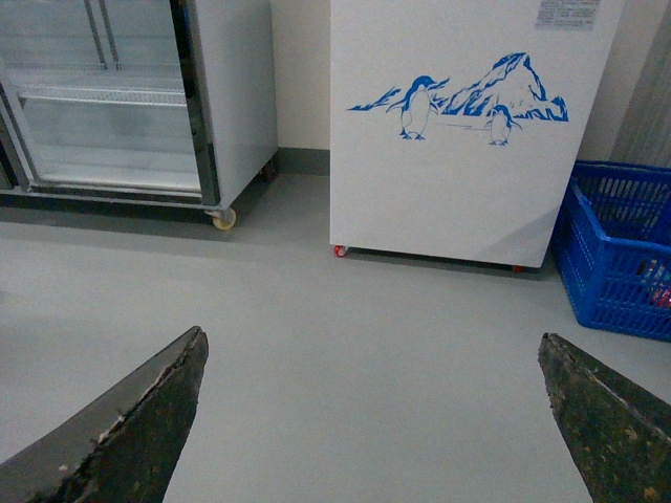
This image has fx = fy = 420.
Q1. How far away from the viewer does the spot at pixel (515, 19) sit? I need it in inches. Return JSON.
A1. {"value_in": 26.9}

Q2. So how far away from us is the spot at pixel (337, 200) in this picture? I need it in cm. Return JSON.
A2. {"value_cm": 92.5}

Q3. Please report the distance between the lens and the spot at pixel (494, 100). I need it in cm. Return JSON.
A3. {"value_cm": 76.5}

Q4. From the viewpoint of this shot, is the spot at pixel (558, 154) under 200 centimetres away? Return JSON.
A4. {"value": true}

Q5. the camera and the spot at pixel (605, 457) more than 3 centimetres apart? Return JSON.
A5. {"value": true}

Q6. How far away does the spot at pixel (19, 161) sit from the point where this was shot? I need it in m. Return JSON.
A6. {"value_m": 1.031}

